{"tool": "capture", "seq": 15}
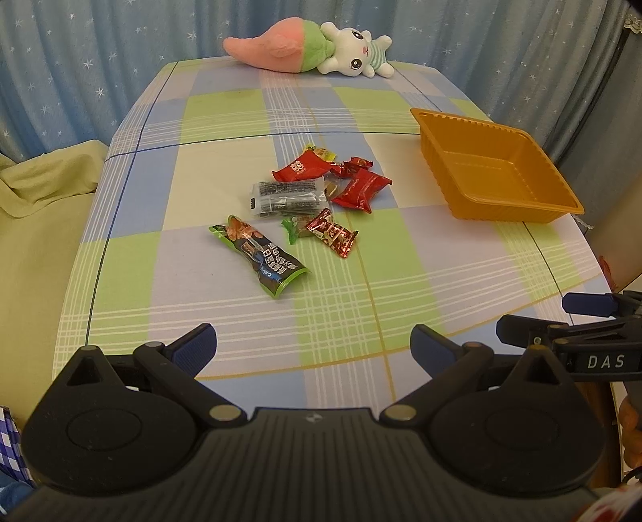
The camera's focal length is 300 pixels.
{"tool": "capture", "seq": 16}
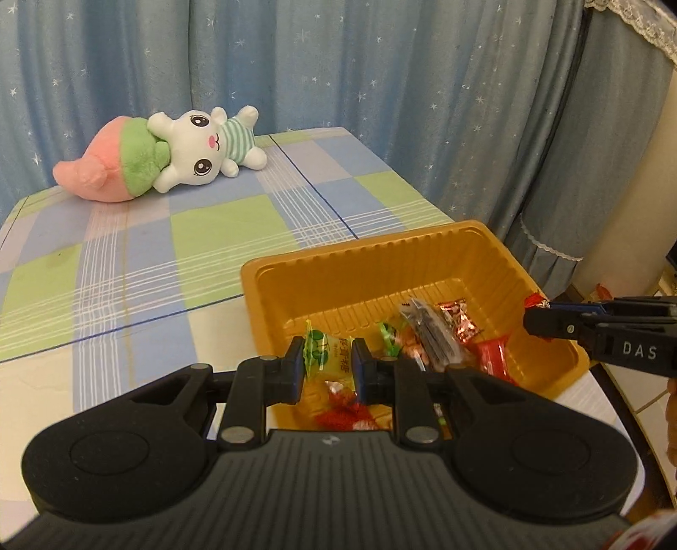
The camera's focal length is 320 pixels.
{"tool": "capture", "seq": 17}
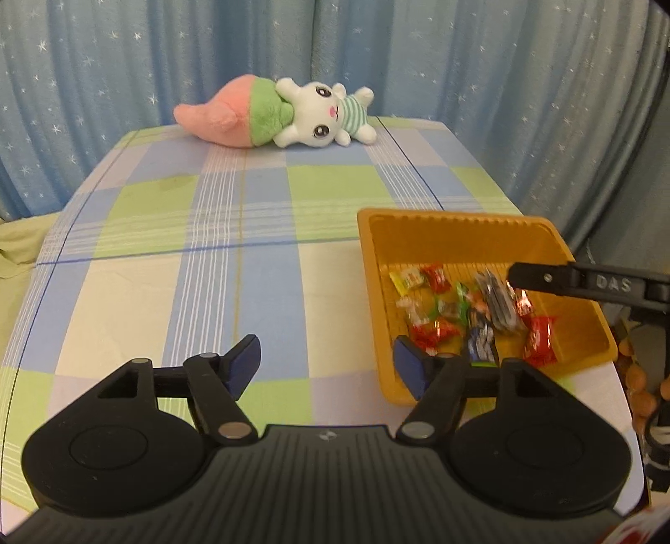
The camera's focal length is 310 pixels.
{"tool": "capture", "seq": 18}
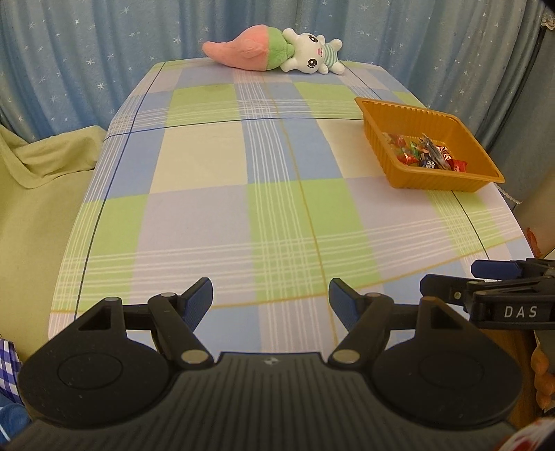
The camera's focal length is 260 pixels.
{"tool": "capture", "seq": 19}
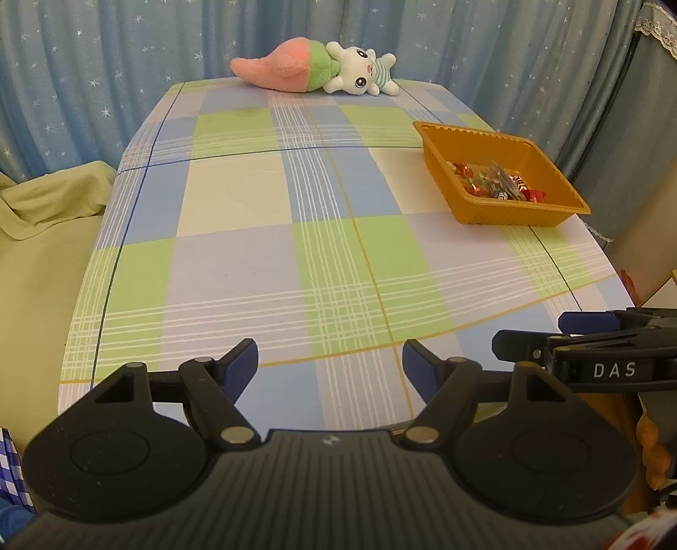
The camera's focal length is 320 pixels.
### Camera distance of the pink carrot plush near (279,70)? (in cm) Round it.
57 centimeters

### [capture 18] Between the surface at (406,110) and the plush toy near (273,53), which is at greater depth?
the plush toy near (273,53)

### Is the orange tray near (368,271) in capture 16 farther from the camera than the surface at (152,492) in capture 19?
yes

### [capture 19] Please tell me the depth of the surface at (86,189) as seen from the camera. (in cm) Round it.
75 centimeters

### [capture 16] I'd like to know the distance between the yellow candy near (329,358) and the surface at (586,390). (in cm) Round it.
33 centimeters

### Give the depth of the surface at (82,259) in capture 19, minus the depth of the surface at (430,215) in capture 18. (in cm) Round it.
35 centimeters

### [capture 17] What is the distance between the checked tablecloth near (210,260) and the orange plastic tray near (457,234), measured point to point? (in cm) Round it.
30 centimeters

